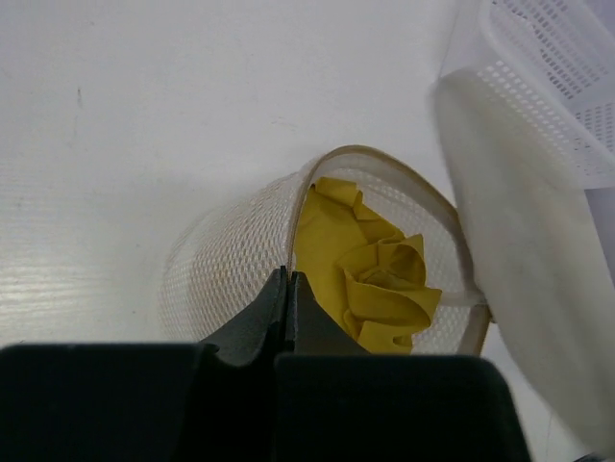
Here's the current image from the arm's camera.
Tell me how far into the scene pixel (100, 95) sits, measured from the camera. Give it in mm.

~292 mm

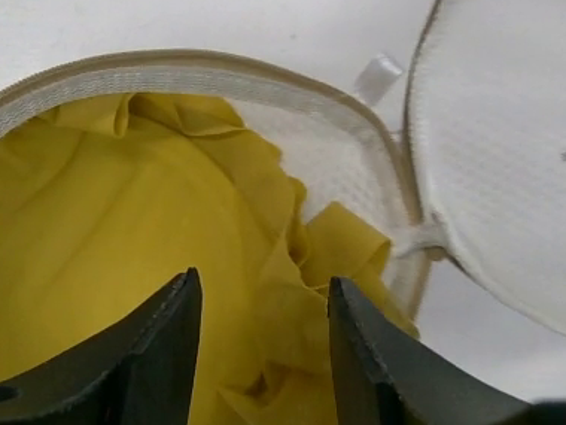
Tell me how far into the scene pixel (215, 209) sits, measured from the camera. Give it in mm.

~222 mm

